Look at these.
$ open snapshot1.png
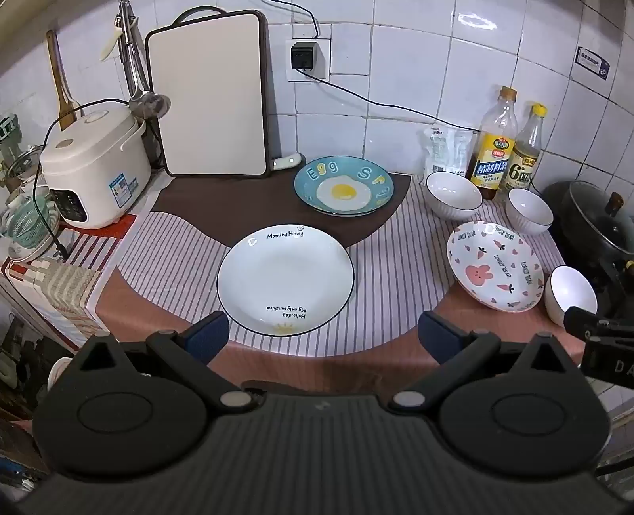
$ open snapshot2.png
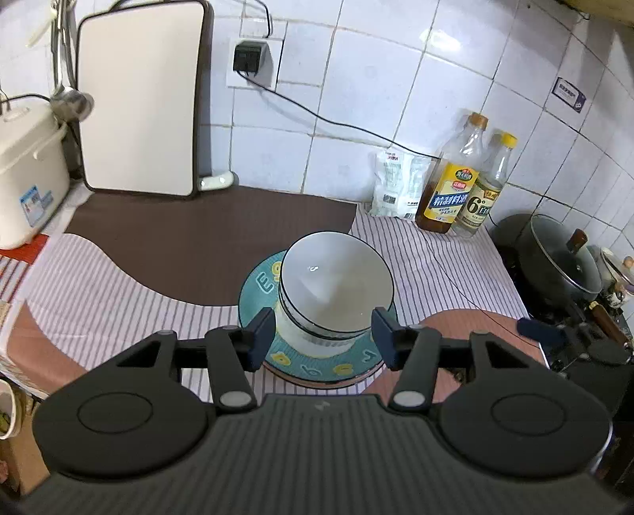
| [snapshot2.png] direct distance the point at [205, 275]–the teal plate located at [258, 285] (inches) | 4 |
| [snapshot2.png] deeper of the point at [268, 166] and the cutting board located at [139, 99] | point at [268, 166] |
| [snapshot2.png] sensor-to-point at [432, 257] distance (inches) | 22 |
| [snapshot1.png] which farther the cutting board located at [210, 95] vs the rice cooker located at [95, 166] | cutting board |
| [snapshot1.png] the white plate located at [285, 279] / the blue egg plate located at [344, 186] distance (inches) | 10 |
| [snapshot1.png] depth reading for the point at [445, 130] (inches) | 22 |
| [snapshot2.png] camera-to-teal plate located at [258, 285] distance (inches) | 15 |
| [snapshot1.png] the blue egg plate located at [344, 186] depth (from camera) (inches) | 25 |
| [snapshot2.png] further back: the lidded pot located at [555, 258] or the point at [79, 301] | lidded pot located at [555, 258] |
